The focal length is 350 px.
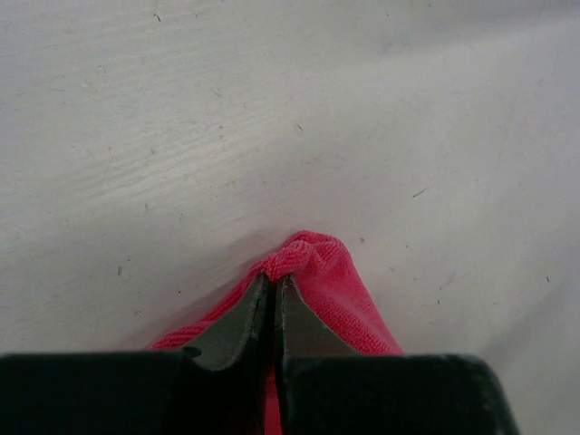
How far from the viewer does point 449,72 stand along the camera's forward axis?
0.218 meters

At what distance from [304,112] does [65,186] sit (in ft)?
0.352

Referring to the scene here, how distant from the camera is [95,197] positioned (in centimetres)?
13.4

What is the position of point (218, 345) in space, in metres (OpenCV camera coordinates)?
(-0.017, 0.027, 0.077)

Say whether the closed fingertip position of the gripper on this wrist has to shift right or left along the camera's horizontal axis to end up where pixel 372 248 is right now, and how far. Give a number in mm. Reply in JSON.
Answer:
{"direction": "right", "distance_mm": 49}

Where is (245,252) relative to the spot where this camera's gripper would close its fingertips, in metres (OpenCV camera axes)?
(-0.015, -0.010, 0.011)

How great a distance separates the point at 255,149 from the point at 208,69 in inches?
1.57

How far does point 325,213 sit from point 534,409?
22.3 centimetres

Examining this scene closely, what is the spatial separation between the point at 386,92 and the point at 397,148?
0.102ft

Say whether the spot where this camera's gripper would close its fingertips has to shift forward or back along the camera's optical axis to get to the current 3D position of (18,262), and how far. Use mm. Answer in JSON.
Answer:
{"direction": "back", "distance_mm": 25}

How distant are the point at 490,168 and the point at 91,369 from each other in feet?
0.838

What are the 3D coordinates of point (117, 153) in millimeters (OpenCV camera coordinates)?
(-70, -26, 137)

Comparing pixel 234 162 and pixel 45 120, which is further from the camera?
pixel 234 162

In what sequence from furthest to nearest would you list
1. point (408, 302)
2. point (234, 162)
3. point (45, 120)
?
point (408, 302)
point (234, 162)
point (45, 120)

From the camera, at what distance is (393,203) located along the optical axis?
19.7cm

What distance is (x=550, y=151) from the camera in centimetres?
26.5

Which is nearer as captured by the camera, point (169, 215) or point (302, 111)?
point (169, 215)

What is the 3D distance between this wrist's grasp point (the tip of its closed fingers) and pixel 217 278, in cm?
2.6

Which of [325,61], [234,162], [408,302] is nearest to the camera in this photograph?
[234,162]

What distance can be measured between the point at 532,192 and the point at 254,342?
256mm

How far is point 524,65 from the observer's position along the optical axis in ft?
0.828

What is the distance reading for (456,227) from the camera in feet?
0.718

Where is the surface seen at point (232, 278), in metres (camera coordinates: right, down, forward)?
(-0.028, 0.026, 0.157)

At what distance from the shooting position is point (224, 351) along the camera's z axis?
0.240ft

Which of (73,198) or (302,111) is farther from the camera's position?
(302,111)

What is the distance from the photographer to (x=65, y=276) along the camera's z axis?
0.424ft

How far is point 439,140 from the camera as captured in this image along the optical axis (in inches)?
8.40
